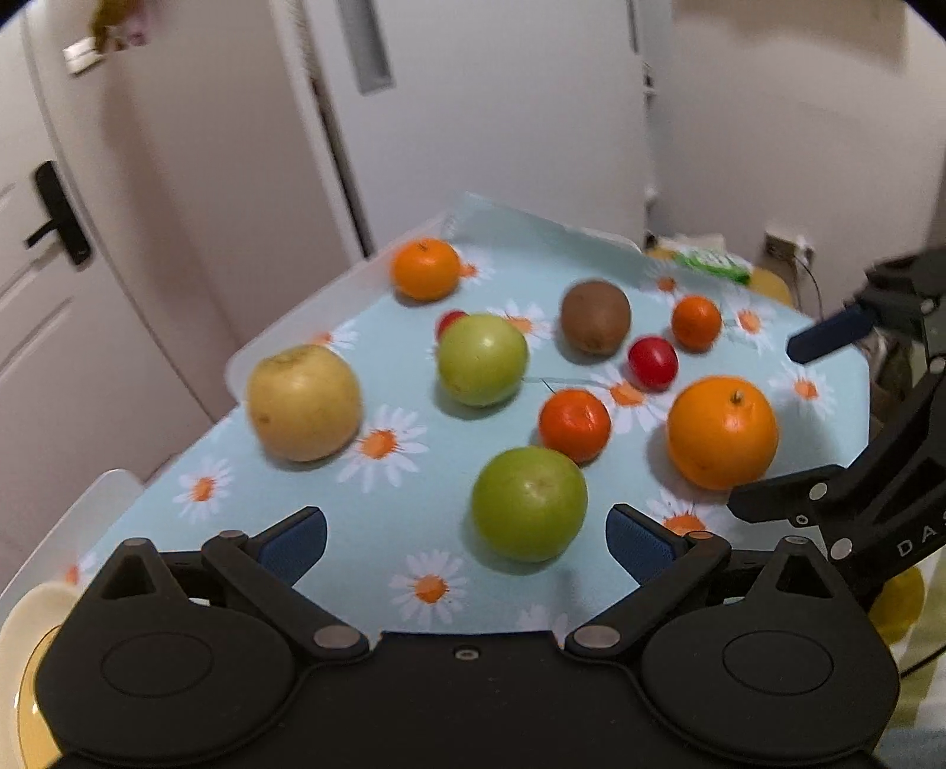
Operator: I'm about to grab the green apple located at (530,502). How wide is it (mm)? Leave out the unit.
Robot: 50
Operator: Is it the green apple located at (530,502) or the daisy-print cloth located at (366,520) that's closer to the camera?
Robot: green apple
